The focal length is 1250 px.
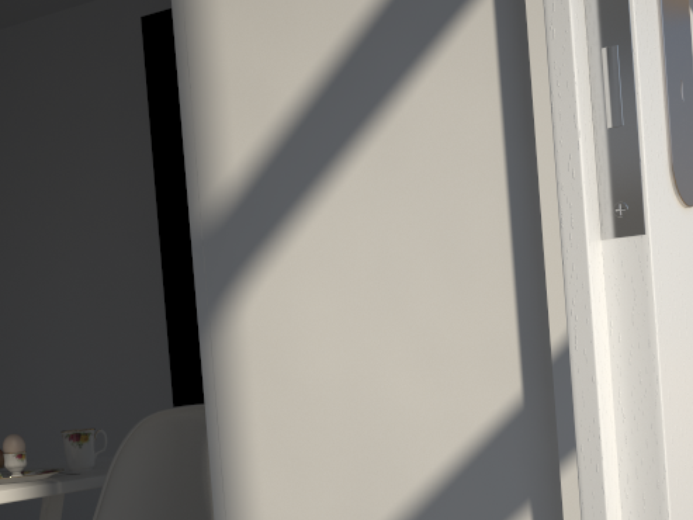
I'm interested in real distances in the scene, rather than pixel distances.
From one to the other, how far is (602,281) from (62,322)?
553 centimetres

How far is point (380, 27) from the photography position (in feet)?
4.76

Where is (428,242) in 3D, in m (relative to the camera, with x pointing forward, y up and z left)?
(1.40, 0.02, -0.09)

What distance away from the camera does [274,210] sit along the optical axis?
1.53 metres

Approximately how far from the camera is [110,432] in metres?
5.72

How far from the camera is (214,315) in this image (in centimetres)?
158

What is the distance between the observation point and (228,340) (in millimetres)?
1570

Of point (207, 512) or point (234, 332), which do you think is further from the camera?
point (207, 512)

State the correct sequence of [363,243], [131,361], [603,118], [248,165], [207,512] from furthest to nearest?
[131,361], [207,512], [248,165], [363,243], [603,118]

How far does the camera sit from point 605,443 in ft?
1.85

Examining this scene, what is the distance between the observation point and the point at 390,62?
144 cm

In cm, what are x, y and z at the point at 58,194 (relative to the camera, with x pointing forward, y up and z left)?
(593, 29, 132)

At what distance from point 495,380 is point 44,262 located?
193 inches

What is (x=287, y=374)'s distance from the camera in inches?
59.6

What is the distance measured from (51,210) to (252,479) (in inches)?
182

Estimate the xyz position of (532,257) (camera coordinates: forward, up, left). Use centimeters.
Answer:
(133, 0, -20)

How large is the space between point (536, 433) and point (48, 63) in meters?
5.04

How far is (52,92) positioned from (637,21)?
562cm

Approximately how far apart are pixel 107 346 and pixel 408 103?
14.8 feet

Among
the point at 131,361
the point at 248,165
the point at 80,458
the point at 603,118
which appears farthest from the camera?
the point at 131,361

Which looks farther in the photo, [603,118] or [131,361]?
[131,361]

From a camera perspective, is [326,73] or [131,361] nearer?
[326,73]

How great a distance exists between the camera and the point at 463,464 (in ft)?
4.50
